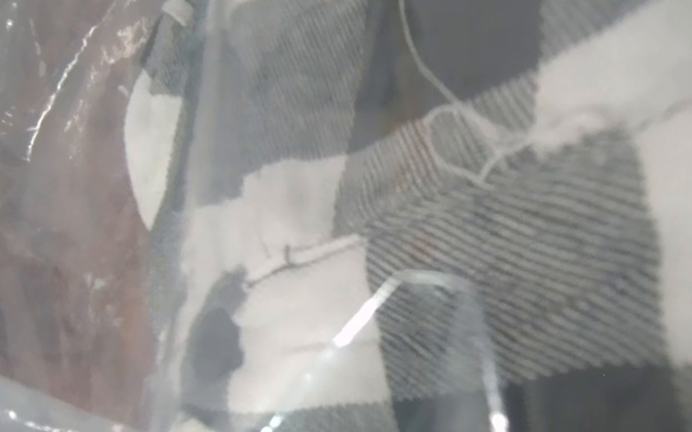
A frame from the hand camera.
Which of point x=530, y=31 or point x=96, y=247 is the shorter distance from the camera?

Point x=530, y=31

closest to cam between point x=531, y=26 and point x=87, y=327?

Point x=531, y=26

How much distance separates the camera from point x=112, y=324?

22.5 cm

